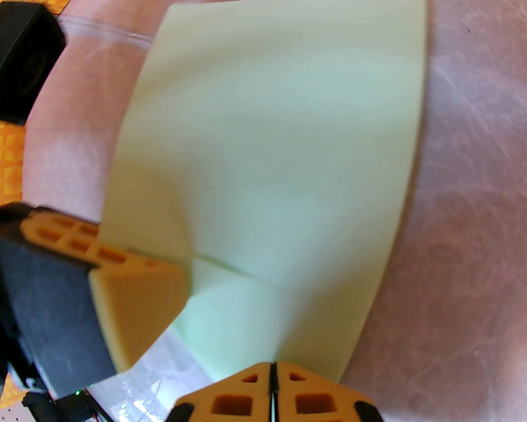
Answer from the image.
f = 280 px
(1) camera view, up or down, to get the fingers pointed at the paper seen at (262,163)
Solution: Up.
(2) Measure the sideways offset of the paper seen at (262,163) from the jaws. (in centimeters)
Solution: Left by 0.4 cm.
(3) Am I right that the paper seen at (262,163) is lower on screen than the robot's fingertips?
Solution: No.
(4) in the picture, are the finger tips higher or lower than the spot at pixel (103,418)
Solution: Higher.
